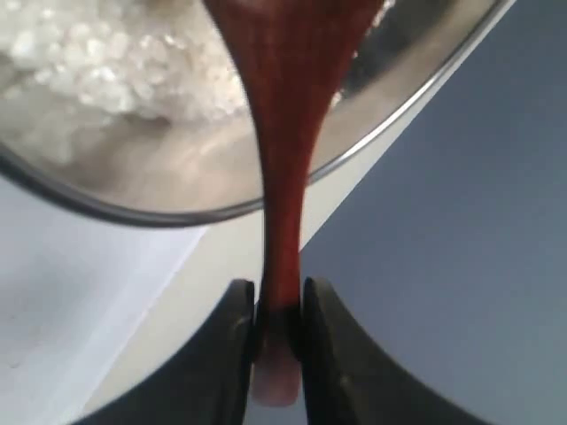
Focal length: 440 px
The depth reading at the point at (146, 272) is 22.7 cm.
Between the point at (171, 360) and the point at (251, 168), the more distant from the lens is the point at (251, 168).
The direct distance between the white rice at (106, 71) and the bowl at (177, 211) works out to 2.8 cm.
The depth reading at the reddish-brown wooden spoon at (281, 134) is 8.3 cm.
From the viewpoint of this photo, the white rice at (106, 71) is 7.8 cm away.
